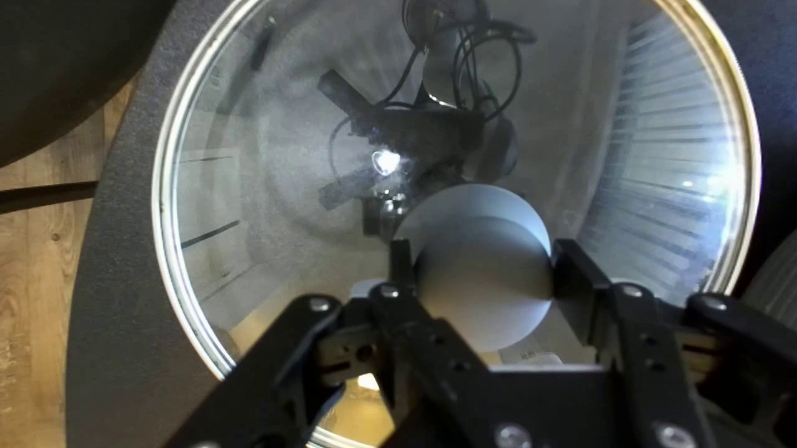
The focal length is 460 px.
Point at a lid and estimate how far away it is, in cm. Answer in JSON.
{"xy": [355, 104], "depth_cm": 27.0}
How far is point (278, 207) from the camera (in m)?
0.280
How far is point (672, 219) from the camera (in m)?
0.251
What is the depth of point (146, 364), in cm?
27.1
